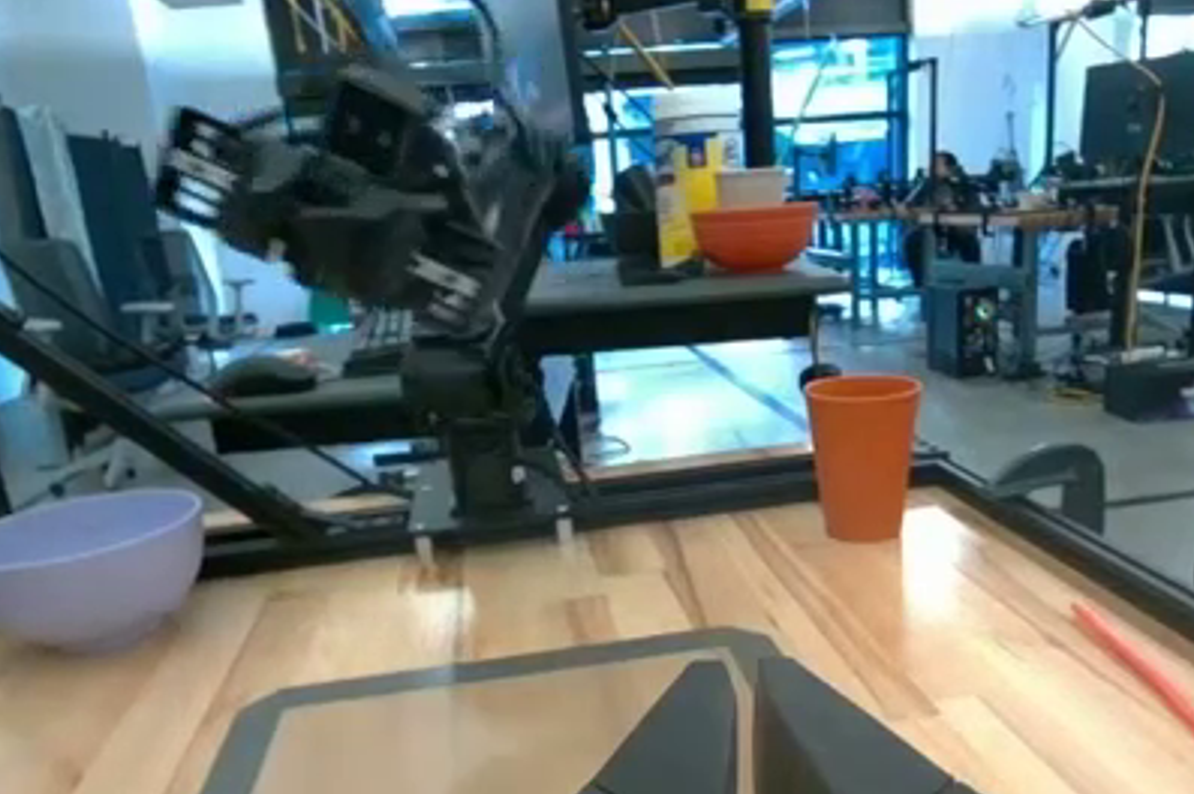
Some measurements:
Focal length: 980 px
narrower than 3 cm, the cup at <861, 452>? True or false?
false
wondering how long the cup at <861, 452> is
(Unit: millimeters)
It's about 125 mm long.
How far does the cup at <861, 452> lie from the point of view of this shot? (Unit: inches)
The camera is 26.7 in from the cup at <861, 452>.
